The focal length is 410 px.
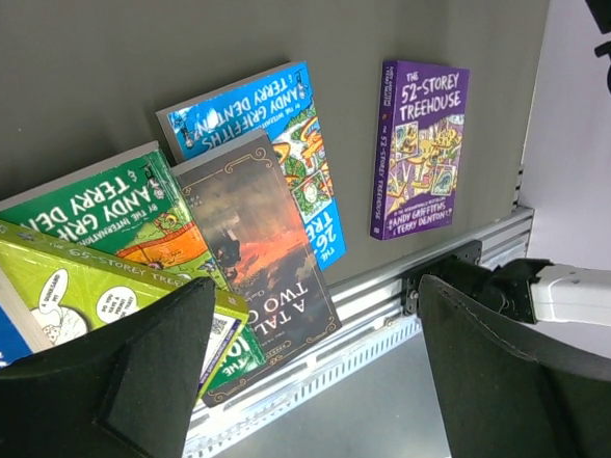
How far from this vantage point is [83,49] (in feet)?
0.84

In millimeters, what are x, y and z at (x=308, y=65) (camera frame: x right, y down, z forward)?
(2, -146, 364)

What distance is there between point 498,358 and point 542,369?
1.6cm

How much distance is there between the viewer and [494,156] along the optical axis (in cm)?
62.9

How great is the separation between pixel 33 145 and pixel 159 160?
84 millimetres

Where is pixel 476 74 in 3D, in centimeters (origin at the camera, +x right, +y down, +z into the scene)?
(22.8, -20.7, 53.6)

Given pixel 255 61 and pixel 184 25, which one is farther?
pixel 255 61

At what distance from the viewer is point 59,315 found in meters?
0.23

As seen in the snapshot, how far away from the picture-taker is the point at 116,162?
0.783 feet

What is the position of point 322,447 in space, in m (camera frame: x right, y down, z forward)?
(0.023, 0.291, 0.535)

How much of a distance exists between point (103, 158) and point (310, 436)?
416 mm

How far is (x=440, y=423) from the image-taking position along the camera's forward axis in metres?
0.77

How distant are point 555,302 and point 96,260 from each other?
0.48 m

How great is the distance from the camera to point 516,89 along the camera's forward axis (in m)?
0.62

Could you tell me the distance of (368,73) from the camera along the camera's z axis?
41.4 cm

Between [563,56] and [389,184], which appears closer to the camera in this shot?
[389,184]

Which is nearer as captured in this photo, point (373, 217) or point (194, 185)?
point (194, 185)

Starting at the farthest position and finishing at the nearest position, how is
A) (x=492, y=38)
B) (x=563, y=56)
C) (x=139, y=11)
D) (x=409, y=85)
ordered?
(x=563, y=56)
(x=492, y=38)
(x=409, y=85)
(x=139, y=11)

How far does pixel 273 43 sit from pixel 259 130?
9.3 centimetres

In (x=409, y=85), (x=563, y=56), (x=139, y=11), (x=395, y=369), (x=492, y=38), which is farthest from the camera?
(x=563, y=56)

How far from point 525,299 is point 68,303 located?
484 millimetres

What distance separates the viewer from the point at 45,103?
9.84 inches

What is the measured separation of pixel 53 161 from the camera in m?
0.26
